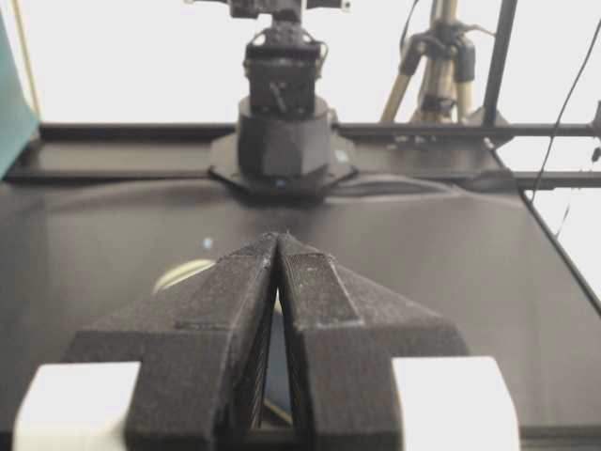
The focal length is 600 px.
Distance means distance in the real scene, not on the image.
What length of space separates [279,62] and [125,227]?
0.27 metres

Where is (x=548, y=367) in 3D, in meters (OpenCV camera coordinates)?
(0.224, 0.126, 0.514)

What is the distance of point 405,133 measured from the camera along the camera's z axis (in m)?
0.98

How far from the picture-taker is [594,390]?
0.49 meters

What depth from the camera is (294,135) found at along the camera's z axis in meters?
0.76

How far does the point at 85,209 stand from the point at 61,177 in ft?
0.33

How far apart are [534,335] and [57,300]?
18.07 inches

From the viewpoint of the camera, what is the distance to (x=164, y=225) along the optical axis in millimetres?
719

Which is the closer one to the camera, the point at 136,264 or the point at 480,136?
the point at 136,264

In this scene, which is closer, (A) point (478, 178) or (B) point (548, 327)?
(B) point (548, 327)

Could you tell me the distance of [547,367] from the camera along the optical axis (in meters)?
0.51

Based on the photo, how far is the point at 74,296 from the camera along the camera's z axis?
0.60 meters

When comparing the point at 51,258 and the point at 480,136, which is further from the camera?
the point at 480,136

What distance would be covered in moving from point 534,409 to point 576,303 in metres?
0.17

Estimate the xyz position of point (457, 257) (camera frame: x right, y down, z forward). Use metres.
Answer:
(0.186, 0.040, 0.663)

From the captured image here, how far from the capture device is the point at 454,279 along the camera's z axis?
62.7 centimetres

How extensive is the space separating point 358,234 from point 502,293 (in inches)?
6.97

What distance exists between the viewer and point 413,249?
0.68 meters

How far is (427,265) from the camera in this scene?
2.128ft

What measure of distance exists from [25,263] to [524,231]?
573 millimetres

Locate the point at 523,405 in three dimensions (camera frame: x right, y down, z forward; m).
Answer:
(0.187, 0.147, 0.476)
